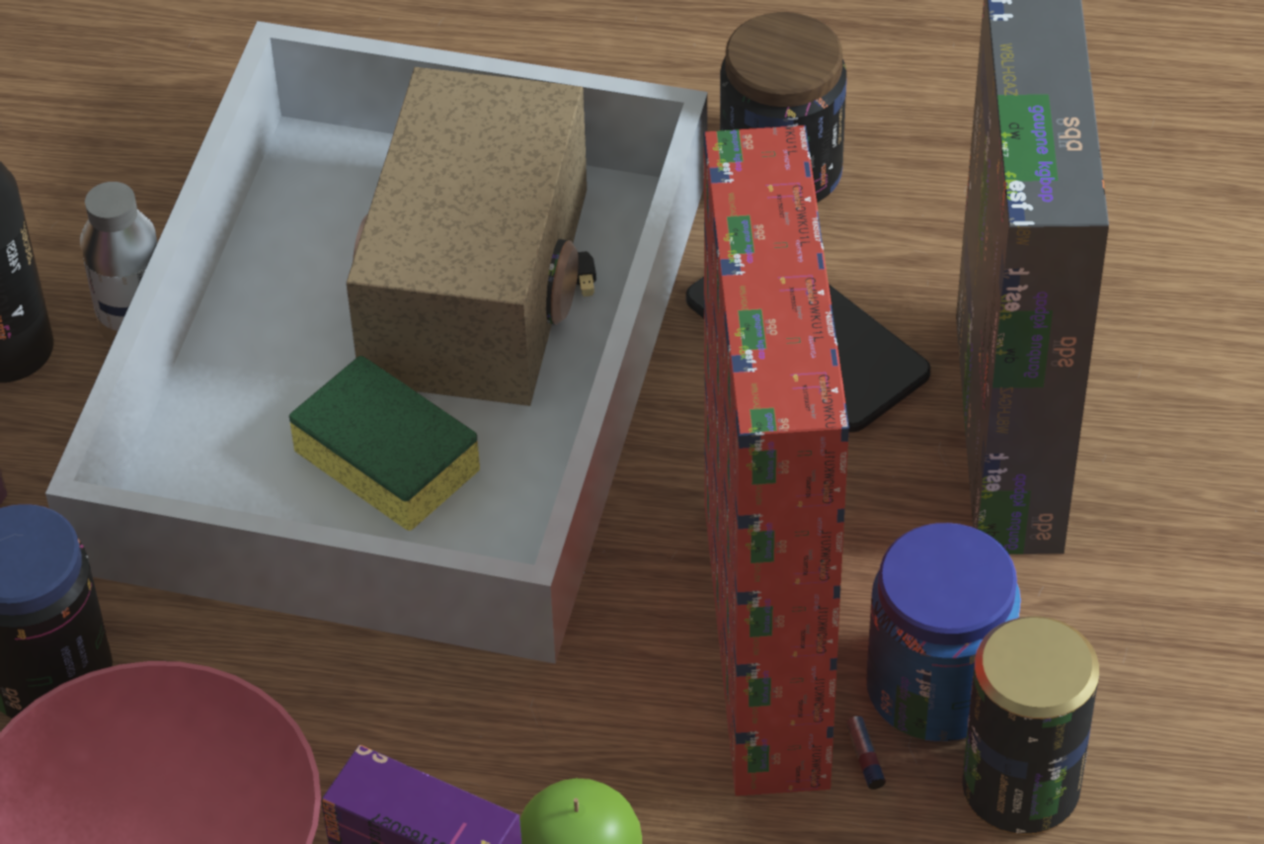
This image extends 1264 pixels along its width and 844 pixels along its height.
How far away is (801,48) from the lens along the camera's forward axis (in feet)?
6.74

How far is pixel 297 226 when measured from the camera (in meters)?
2.11

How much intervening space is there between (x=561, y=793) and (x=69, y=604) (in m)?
0.29

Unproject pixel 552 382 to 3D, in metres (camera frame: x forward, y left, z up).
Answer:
(2.024, 0.049, 0.024)

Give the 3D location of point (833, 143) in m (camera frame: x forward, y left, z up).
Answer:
(2.083, -0.128, 0.177)

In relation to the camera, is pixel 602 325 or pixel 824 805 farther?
pixel 602 325

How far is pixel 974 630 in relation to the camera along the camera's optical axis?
1773 millimetres

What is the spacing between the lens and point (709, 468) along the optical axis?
6.165ft

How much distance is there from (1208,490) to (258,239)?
2.043ft

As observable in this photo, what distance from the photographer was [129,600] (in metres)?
1.93

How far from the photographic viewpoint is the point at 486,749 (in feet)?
6.09

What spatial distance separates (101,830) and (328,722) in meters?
0.14

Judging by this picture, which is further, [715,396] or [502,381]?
[502,381]

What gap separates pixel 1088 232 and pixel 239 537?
51.5 cm

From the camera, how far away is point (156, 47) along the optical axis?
2.22 metres

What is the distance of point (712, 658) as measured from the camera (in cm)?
189.3

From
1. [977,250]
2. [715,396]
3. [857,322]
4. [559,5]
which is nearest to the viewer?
[715,396]
